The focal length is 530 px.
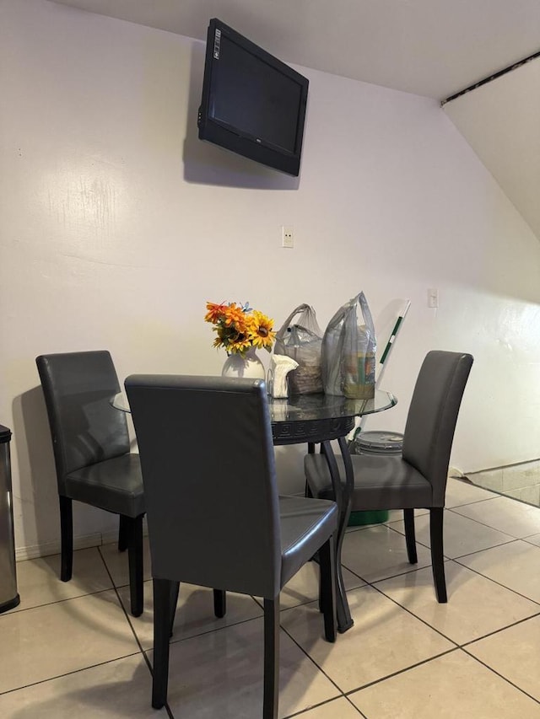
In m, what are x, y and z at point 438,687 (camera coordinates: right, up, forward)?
(0.50, -0.97, 1.56)

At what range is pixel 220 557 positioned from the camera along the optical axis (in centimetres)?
135

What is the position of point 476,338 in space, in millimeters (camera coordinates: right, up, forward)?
(1464, 150, 3730)

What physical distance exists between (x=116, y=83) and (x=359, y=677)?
2608mm

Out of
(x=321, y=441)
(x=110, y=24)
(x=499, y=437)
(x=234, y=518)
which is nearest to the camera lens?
(x=234, y=518)

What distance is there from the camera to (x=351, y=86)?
3061mm

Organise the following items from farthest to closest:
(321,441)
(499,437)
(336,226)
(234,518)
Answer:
(499,437) → (336,226) → (321,441) → (234,518)

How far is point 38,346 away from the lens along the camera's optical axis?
2.38 metres

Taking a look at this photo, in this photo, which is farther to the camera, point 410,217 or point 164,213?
point 410,217

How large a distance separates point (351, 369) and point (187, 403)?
835mm

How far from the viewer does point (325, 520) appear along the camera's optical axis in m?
1.62

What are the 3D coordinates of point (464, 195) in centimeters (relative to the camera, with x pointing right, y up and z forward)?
(132, 111, 356)

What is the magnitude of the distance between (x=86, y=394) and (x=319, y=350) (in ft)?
3.36

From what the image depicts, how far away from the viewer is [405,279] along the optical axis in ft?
11.0

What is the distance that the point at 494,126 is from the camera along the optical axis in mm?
3311

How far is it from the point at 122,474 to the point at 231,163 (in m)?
1.66

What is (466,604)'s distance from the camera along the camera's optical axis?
202cm

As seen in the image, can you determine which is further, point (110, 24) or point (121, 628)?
point (110, 24)

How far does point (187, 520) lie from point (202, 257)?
64.7 inches

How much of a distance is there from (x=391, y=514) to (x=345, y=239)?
5.24 feet

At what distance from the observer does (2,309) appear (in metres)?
2.30

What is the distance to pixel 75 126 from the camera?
7.84ft

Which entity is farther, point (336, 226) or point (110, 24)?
point (336, 226)
